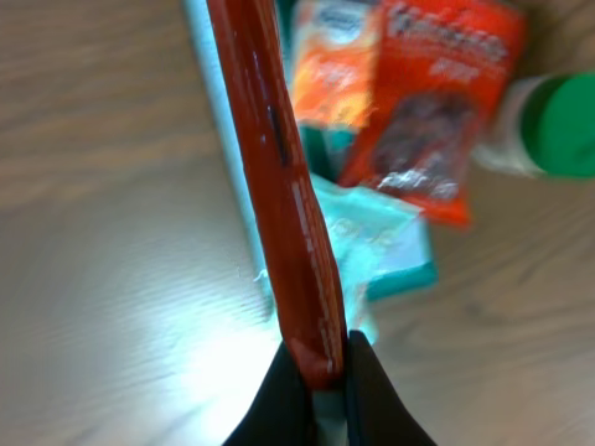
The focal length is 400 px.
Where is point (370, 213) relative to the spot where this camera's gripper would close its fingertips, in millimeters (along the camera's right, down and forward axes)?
(43, -40, 163)

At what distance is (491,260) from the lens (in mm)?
345

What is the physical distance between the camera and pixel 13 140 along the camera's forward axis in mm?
270

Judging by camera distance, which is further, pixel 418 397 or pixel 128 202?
pixel 418 397

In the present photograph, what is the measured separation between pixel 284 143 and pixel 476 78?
236mm

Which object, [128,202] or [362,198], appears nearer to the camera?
[362,198]

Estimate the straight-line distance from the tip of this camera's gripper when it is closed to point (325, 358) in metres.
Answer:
0.020

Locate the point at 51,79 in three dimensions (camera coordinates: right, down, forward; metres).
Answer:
(-0.159, -0.093, 0.266)

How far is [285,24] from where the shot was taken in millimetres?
257

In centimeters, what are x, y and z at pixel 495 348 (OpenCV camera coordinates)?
(18.5, 11.7, 36.6)

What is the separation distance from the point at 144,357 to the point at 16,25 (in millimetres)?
242

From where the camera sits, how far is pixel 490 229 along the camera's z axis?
338 mm

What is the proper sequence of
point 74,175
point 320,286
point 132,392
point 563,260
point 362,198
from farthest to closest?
point 563,260, point 132,392, point 74,175, point 362,198, point 320,286

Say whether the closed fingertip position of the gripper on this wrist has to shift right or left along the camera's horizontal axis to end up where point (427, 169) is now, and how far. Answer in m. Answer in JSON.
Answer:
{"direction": "right", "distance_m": 0.085}

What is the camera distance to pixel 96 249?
29.3cm

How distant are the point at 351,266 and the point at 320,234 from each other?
7.52 inches

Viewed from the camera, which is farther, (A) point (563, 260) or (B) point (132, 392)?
(A) point (563, 260)

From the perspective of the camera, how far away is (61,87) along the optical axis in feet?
0.878

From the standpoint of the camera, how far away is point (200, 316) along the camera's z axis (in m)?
0.316

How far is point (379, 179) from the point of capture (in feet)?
0.893

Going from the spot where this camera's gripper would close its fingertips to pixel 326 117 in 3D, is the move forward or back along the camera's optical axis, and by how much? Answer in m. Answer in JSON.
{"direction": "forward", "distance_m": 0.162}

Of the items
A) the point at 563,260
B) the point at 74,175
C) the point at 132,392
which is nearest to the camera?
the point at 74,175

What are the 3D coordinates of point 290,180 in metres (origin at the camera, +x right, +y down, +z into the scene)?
(-0.001, -0.008, 0.075)

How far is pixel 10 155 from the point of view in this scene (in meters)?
0.272

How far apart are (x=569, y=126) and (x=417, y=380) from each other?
0.800 ft

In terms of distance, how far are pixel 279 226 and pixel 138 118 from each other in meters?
0.239

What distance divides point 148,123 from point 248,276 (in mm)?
132
